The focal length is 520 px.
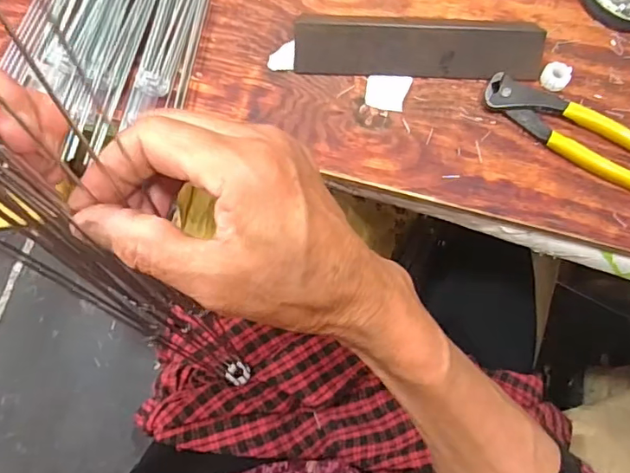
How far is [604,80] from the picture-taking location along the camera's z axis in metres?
0.399

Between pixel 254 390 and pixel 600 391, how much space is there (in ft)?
2.609

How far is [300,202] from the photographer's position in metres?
0.208

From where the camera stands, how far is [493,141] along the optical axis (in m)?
0.392

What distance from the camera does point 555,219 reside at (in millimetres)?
375

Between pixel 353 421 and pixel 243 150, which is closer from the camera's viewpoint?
pixel 243 150

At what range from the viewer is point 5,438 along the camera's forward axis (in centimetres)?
109.1

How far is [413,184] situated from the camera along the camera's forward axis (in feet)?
1.275

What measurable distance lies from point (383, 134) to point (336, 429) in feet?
0.984

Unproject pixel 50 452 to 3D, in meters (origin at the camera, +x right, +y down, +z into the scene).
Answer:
(-0.519, 0.429, 1.092)

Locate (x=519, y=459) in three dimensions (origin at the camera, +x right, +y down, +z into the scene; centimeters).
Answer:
(10.4, 11.3, 25.3)

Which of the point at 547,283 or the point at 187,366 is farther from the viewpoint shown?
the point at 547,283

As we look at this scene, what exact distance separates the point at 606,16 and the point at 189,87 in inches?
13.65

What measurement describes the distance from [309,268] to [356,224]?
2.524 ft

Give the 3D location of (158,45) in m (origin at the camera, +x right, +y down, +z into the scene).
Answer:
(-0.121, -0.150, 0.421)

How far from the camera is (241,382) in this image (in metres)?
0.511

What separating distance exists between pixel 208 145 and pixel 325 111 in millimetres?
220

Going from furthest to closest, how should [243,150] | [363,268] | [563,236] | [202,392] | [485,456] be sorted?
[202,392] > [563,236] > [485,456] > [363,268] > [243,150]

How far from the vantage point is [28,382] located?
3.662ft

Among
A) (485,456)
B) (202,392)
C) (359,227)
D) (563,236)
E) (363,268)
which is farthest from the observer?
(359,227)

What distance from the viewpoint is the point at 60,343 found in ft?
3.699

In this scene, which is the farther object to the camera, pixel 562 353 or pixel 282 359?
pixel 562 353

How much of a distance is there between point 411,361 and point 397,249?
856 mm
